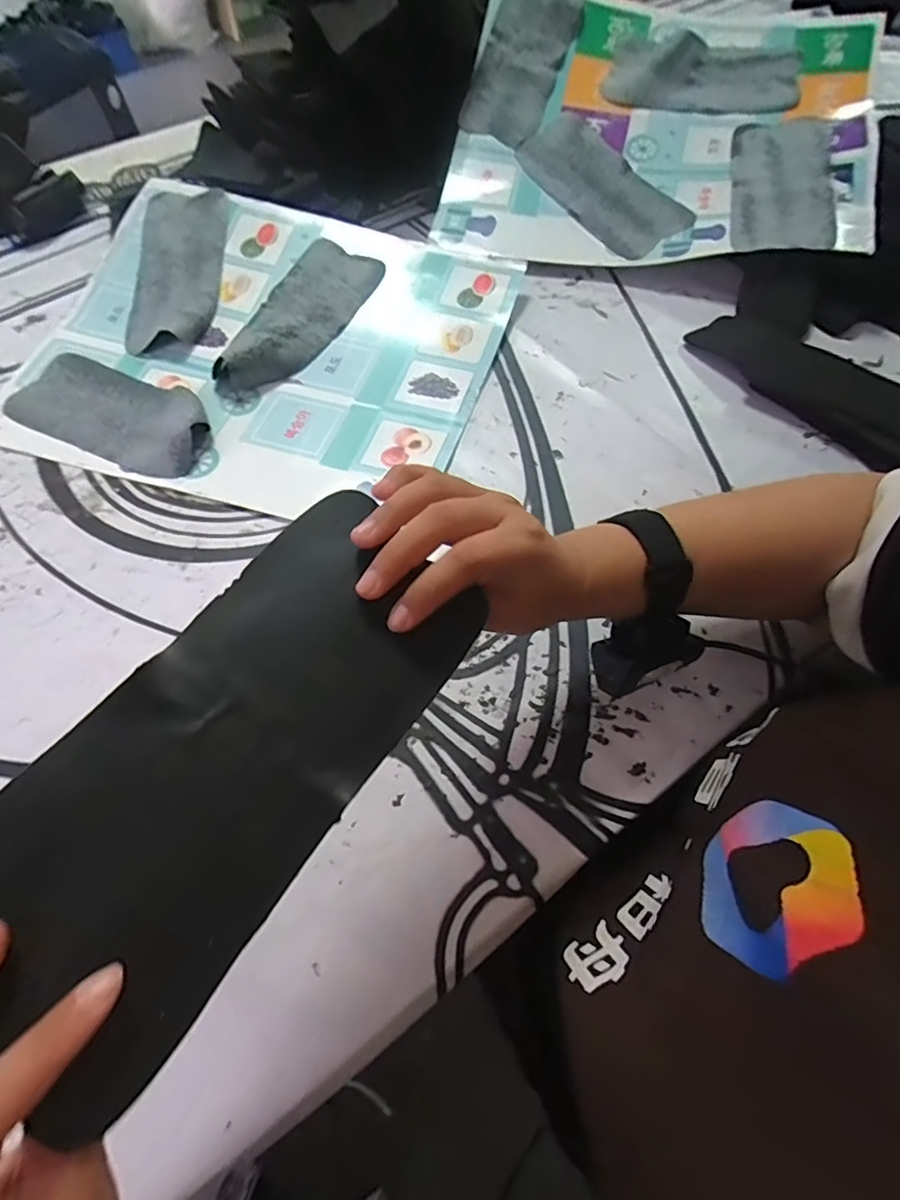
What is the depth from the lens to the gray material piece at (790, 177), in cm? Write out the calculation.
Edges: (788, 120), (788, 249)
Real span across the line of sight ≈ 14.4 cm
Span in pixels = 249 - 120 = 129 px
Focal length ≈ 550 px
Depth = focal length · real span / span in pixels = 550 · 14.4 / 129 = 61.4 cm
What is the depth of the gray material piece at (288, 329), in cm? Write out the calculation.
Edges: (353, 254), (234, 401)
Real span across the line of sight ≈ 20.6 cm
Span in pixels = √((353 - 234)² + (401 - 254)²) = 189 px
Depth = focal length · real span / span in pixels = 550 · 20.6 / 189 = 59.9 cm
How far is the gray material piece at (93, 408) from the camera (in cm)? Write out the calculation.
Edges: (13, 393), (202, 452)
Real span across the line of sight ≈ 19.4 cm
Span in pixels = √((202 - 13)² + (452 - 393)²) = 198 px
Depth = focal length · real span / span in pixels = 550 · 19.4 / 198 = 53.9 cm
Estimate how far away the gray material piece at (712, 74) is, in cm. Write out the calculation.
Edges: (603, 78), (800, 95)
Real span across the line of sight ≈ 24.7 cm
Span in pixels = √((800 - 603)² + (95 - 78)²) = 198 px
Depth = focal length · real span / span in pixels = 550 · 24.7 / 198 = 68.6 cm
